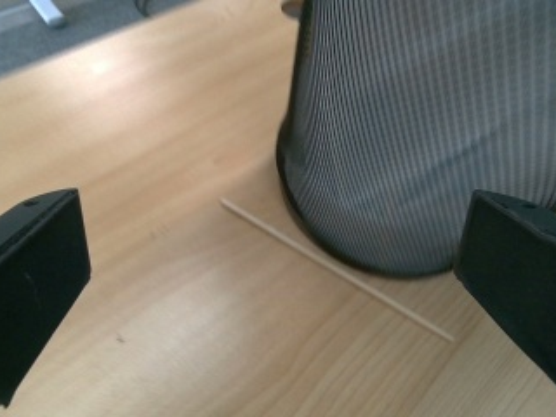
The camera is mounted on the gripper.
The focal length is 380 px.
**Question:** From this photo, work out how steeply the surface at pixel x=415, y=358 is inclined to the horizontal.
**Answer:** ~0 deg

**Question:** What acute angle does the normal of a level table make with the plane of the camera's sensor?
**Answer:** ~59 deg

